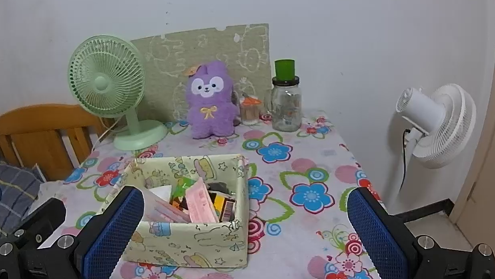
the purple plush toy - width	12 cm.
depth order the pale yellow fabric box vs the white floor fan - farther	The white floor fan.
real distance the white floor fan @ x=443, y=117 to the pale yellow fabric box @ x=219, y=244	73 cm.
